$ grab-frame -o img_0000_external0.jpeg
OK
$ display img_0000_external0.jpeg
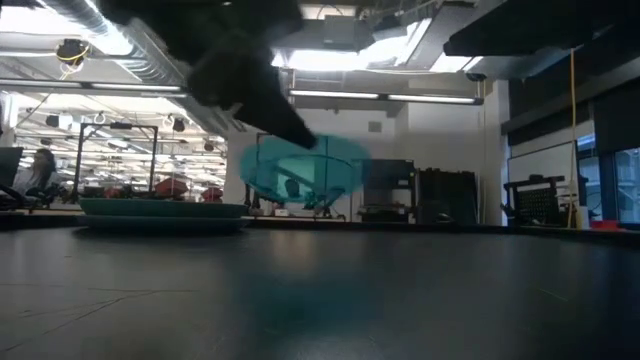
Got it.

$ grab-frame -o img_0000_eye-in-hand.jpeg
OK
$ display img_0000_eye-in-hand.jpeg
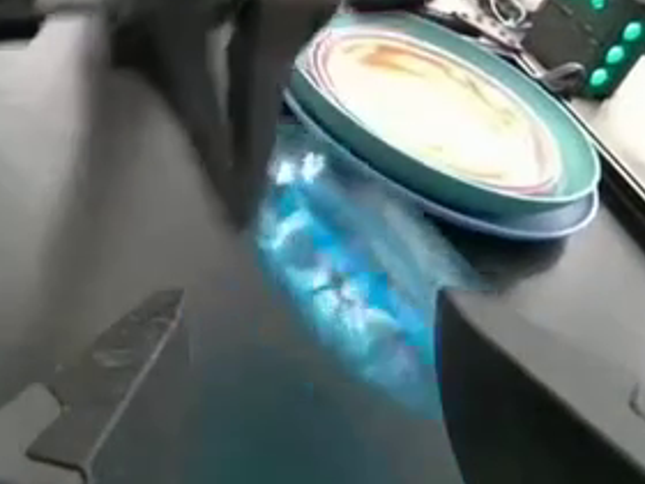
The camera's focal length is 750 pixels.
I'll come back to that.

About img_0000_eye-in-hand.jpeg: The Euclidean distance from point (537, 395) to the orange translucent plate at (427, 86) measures 514 mm.
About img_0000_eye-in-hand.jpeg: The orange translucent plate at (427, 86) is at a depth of 573 mm.
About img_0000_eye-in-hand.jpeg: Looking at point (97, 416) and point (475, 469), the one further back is point (475, 469).
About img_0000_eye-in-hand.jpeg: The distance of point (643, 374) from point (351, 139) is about 217 mm.
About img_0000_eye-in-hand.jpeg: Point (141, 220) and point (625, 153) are 3158 mm apart.
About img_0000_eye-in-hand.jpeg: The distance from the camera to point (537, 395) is 80 mm.
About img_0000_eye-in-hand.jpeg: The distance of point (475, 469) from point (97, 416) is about 50 mm.
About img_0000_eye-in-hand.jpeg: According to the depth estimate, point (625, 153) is 3215 mm from the camera.
